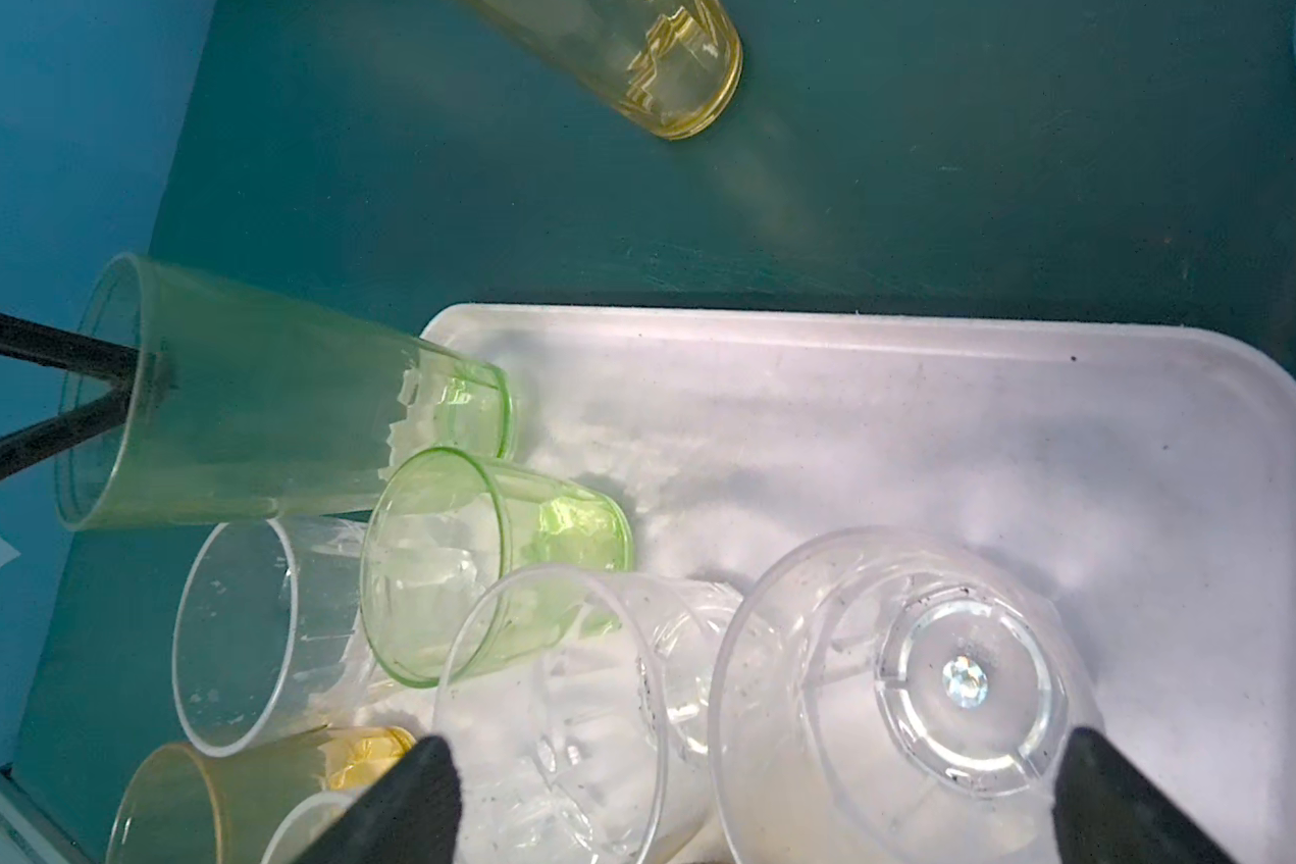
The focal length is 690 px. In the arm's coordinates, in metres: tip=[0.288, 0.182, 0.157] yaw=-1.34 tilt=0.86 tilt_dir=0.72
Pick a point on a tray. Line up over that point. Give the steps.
Tray: pixel (1031, 449)
Spot straight below the gripper: (961, 685)
Error right in the image ≈ 0.027 m
Error up in the image ≈ 0.068 m
Image right, in the arm's axes = (cos(yaw), sin(yaw)) = (cos(-1.34), sin(-1.34)) = (0.229, -0.973)
Image up, in the arm's axes = (-sin(yaw), cos(yaw)) = (0.973, 0.229)
Move = error right * image right + error up * image up = 0.027 * (0.229, -0.973) + 0.068 * (0.973, 0.229) = (0.072, -0.011) m
New position = tip + move = (0.288, 0.182) + (0.072, -0.011) = (0.360, 0.171) m
Length of the move = sqrt(0.072^2 + (-0.011)^2) = 0.073 m
Already lined up (within 0.02 m)? 0.073 >= 0.02, so no
